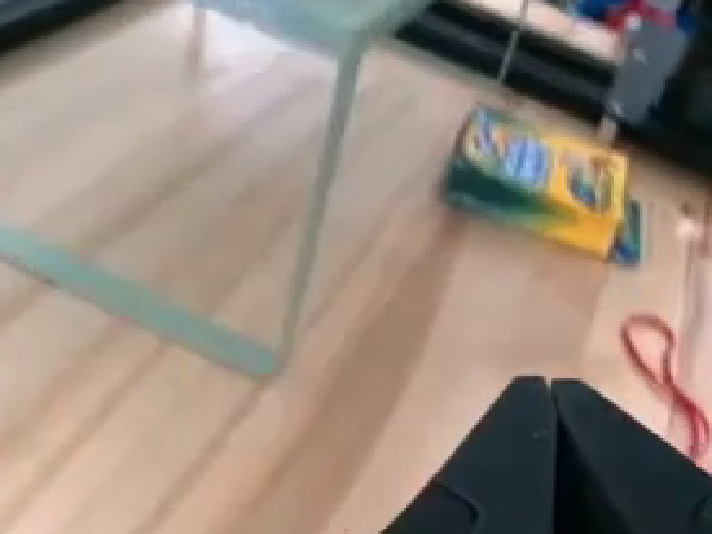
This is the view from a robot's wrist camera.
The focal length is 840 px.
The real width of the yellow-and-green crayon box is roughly 10.0 centimeters.
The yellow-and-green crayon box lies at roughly 46.4 centimeters from the camera.
